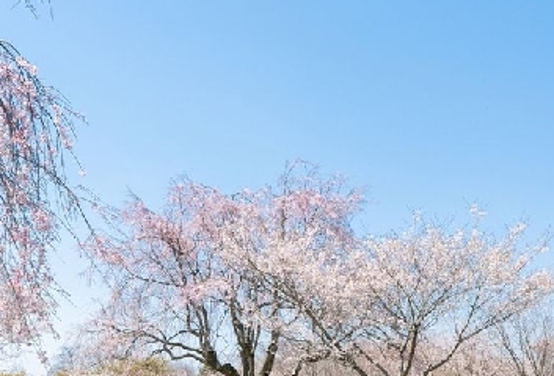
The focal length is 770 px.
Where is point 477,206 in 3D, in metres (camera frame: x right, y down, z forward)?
(1.47, 0.14, 5.64)

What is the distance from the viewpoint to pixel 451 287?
1058 centimetres

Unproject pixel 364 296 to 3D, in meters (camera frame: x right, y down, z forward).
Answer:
(1.20, 1.50, 10.38)

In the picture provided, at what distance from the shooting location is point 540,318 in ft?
41.3

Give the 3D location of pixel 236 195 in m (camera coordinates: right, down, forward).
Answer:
(-0.44, 0.09, 8.24)

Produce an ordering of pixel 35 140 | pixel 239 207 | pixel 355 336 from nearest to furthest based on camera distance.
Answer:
pixel 35 140 → pixel 239 207 → pixel 355 336

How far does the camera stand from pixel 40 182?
4320mm

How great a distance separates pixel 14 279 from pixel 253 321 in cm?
611

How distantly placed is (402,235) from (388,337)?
219 centimetres

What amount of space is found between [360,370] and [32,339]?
17.8 feet

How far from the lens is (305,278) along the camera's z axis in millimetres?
10083

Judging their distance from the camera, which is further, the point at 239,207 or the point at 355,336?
the point at 355,336

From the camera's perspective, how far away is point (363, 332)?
10.4 m

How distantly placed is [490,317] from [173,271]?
15.2 ft

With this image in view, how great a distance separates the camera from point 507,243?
27.1 ft

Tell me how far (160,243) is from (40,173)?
5.41 metres

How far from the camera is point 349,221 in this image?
24.7ft

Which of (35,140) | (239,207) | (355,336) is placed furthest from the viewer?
(355,336)

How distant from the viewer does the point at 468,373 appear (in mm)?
21277

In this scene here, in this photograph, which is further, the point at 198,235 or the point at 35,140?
the point at 198,235

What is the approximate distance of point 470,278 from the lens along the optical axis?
10475 millimetres

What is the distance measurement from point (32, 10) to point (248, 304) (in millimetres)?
6207
